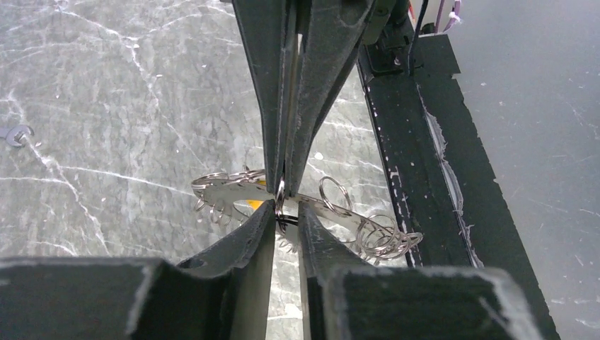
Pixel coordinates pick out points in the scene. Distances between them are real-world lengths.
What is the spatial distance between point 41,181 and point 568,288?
621 mm

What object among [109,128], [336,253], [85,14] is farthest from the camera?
[85,14]

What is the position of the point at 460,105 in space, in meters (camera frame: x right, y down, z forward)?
(0.201, -0.083, 0.377)

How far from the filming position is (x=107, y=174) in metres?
0.391

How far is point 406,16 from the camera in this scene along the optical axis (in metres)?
0.420

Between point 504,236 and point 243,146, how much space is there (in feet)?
1.027

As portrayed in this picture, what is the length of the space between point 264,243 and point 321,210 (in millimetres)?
62

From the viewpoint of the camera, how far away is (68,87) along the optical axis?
1.463ft

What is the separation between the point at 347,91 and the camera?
403mm

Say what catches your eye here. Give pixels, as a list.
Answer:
- yellow-headed key (249, 206)

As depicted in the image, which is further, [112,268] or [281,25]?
[281,25]

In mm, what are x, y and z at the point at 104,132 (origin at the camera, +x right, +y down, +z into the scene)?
(-266, -54, 413)

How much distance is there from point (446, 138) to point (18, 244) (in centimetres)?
53.4

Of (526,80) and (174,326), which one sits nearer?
(174,326)

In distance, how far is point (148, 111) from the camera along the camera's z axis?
419 mm

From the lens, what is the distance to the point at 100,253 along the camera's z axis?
13.97 inches

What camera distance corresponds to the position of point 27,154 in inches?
16.20

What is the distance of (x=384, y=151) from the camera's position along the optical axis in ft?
1.212
